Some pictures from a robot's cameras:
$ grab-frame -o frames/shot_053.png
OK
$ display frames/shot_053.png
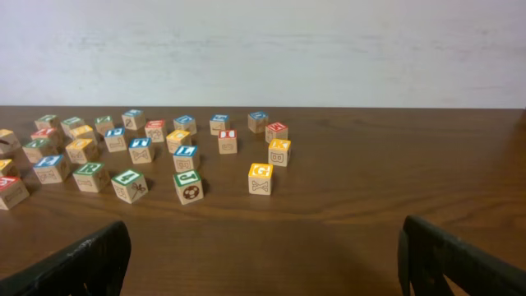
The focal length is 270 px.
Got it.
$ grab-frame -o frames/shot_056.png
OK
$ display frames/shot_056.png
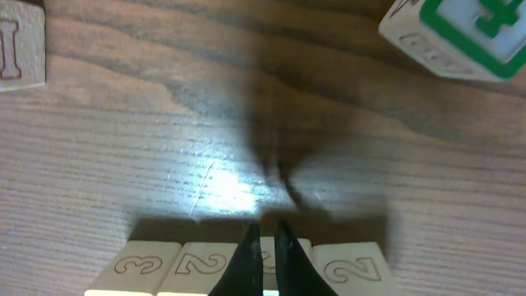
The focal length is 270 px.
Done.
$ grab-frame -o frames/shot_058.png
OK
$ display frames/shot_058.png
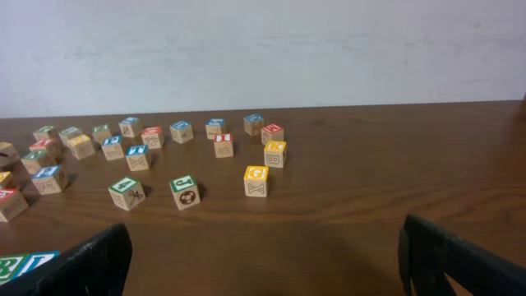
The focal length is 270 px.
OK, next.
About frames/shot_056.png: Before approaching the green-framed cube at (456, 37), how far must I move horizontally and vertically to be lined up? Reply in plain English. Translate 49 mm to the right and 69 mm up.
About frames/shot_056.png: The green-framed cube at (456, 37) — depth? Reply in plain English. Roughly 66 mm from the viewpoint.
